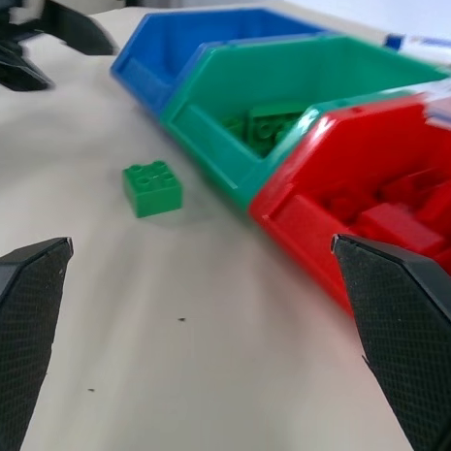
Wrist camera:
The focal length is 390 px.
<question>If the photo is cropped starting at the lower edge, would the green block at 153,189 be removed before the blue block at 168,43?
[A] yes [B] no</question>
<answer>[A] yes</answer>
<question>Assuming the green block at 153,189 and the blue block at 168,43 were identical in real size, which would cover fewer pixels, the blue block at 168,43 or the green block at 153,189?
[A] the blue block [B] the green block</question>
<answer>[A] the blue block</answer>
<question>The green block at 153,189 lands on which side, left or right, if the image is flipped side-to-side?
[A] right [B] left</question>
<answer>[A] right</answer>
